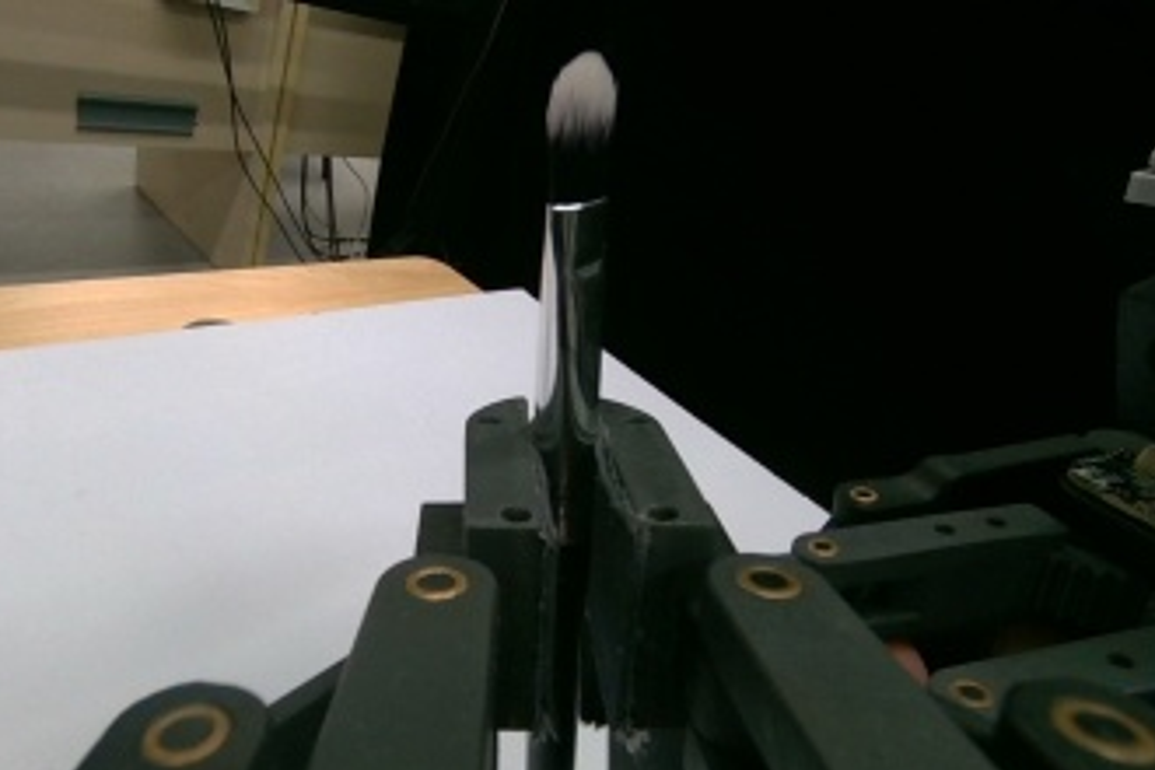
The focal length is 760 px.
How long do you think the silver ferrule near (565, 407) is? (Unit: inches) 1.5 inches.
